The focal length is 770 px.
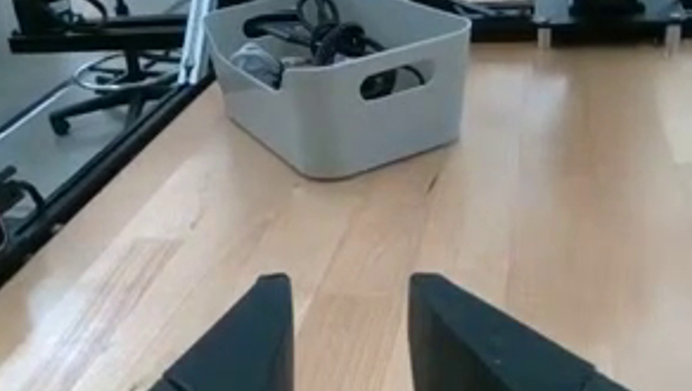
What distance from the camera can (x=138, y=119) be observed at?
2.092 feet

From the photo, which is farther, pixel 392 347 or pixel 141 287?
pixel 141 287

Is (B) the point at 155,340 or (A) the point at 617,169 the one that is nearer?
(B) the point at 155,340

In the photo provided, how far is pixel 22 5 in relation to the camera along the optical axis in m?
0.832

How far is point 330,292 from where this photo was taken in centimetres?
40.5

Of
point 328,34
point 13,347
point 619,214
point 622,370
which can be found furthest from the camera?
point 328,34

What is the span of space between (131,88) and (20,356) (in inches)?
15.01

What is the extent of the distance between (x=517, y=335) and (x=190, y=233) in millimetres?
403

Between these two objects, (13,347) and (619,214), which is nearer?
(13,347)

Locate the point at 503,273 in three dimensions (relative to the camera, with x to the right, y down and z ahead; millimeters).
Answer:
(81, 40, 408)

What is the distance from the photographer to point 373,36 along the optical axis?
62.0cm

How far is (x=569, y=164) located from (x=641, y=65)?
193mm

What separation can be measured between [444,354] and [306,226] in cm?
37.8

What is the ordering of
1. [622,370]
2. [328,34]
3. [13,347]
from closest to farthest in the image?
[622,370] → [13,347] → [328,34]

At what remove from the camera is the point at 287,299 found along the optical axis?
95 mm

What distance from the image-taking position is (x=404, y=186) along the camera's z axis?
1.646 feet

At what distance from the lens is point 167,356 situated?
0.370 meters

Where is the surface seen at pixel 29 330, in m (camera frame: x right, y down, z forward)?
(-0.167, 0.071, 0.395)

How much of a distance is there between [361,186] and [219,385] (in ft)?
1.433

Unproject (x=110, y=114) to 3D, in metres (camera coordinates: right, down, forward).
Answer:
(-0.217, -0.074, 0.693)

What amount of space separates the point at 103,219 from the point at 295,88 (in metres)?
0.154

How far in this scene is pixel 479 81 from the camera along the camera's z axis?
651mm

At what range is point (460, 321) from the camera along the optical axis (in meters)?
0.090
